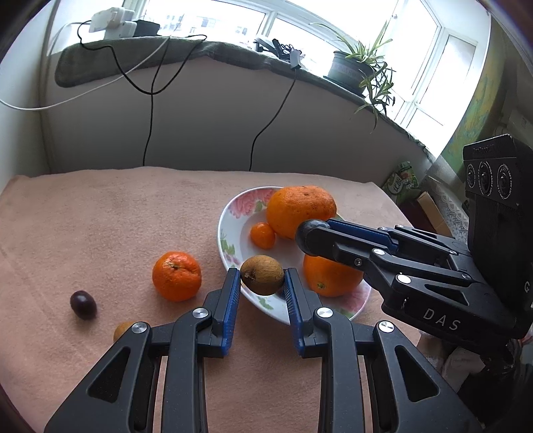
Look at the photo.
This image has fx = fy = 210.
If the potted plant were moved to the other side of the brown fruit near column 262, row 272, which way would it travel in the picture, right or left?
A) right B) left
B)
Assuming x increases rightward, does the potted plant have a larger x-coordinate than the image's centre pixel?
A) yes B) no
A)
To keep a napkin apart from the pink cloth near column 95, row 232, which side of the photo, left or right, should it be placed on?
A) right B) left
A)
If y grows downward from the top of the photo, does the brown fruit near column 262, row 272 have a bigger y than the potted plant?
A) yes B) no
A)
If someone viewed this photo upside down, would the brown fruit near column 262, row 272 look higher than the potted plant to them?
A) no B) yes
B)
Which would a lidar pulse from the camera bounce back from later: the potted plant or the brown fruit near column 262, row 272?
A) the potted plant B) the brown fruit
A)
